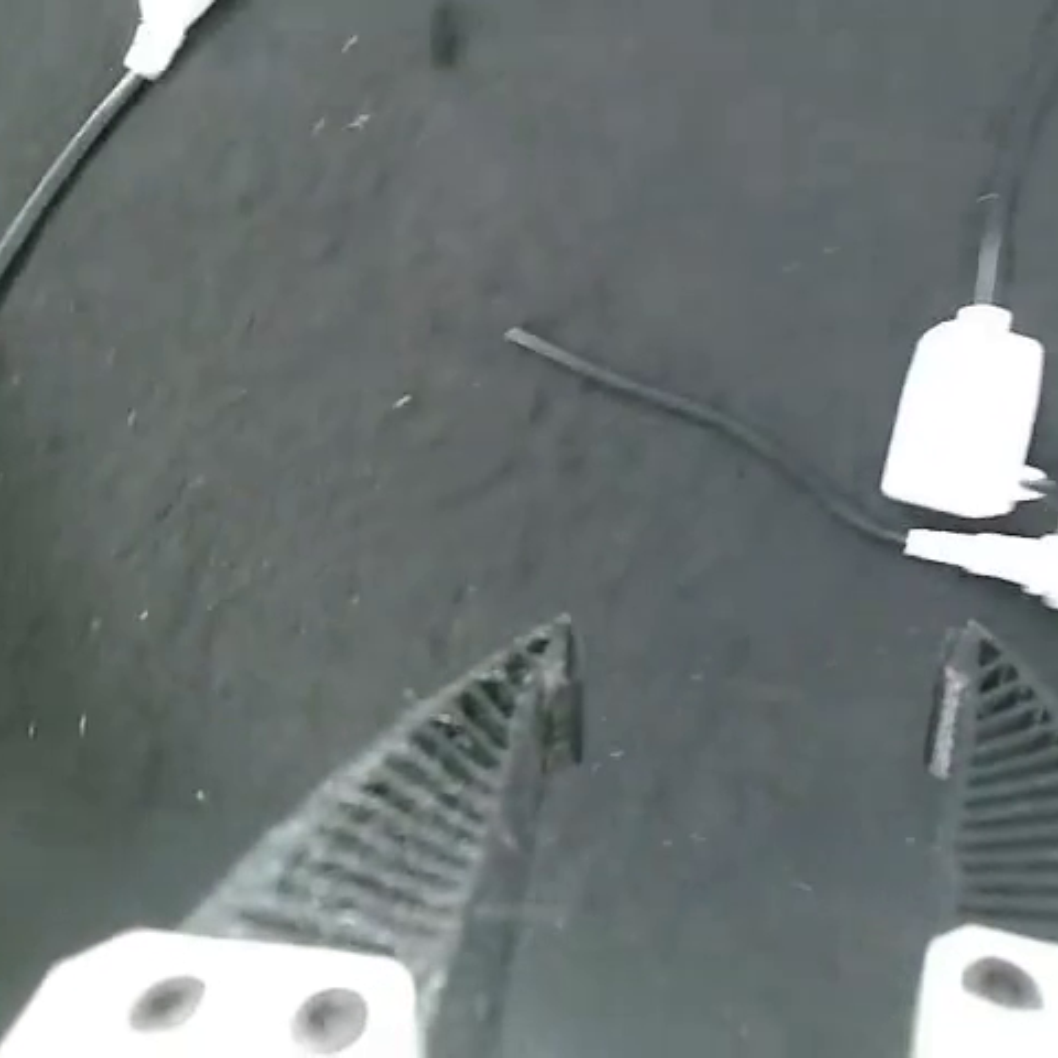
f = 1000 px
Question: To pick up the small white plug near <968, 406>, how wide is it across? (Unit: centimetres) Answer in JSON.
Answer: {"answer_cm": 3.6}

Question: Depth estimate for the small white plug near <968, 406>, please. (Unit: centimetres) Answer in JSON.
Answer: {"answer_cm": 26.5}

